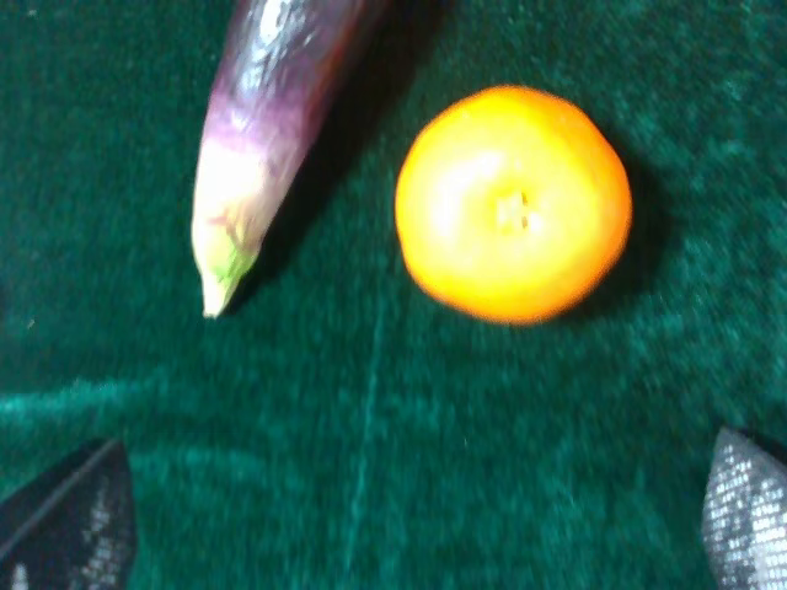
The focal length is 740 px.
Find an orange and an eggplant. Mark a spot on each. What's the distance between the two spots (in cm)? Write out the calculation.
Orange: pixel (514, 196), depth ~ 22.1 cm
Eggplant: pixel (290, 52), depth ~ 23.8 cm
Offset across the image ~ 8.4 cm
Depth offset = 23.8 - 22.1 = 1.7 cm
Straight-line distance = sqrt(offset across the image**2 + depth offset**2) = sqrt(8.4**2 + 1.7**2) = 8.6 cm
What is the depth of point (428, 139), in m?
0.235
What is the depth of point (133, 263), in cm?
30.3
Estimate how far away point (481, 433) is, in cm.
29.2
